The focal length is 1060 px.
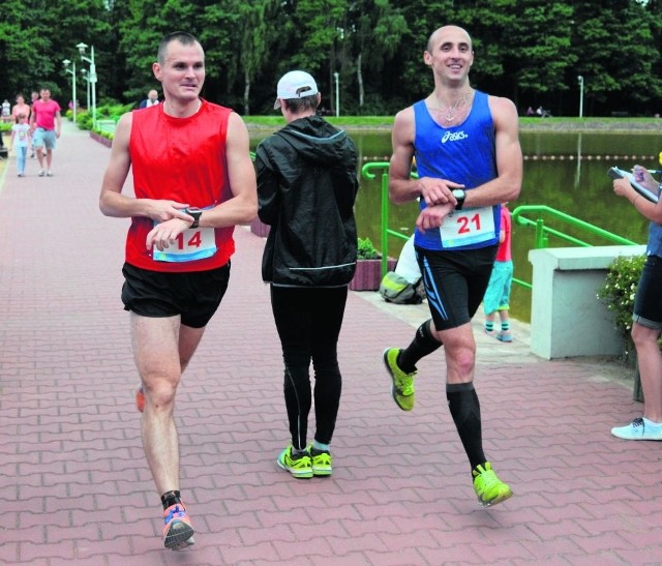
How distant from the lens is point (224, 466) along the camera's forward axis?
5262 millimetres

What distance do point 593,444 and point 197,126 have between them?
278 cm

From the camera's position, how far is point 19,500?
4.71m

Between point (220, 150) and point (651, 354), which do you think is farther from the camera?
point (651, 354)

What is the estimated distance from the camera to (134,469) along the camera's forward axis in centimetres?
517

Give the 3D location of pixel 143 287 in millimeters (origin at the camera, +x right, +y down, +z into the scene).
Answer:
(-769, 17, 4352)

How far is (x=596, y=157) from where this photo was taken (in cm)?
4072

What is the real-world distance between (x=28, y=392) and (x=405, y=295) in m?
4.19

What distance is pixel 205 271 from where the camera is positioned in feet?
14.6

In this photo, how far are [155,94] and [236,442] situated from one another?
20821 mm

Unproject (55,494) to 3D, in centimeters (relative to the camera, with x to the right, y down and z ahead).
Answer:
(-125, 95, 480)

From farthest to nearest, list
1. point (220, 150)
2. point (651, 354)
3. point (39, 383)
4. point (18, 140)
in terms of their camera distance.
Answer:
1. point (18, 140)
2. point (39, 383)
3. point (651, 354)
4. point (220, 150)

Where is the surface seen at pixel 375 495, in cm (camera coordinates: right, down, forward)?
(21, 97, 485)

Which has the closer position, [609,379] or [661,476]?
[661,476]

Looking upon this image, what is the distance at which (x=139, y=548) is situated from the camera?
4.19m

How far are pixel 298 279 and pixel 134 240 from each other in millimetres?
780

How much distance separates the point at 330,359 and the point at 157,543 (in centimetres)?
126

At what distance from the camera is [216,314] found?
30.3ft

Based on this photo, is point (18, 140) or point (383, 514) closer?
point (383, 514)

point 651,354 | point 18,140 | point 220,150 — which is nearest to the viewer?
point 220,150

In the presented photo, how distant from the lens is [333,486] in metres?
4.97

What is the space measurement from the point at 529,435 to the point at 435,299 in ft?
4.95

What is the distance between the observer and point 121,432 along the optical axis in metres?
5.80
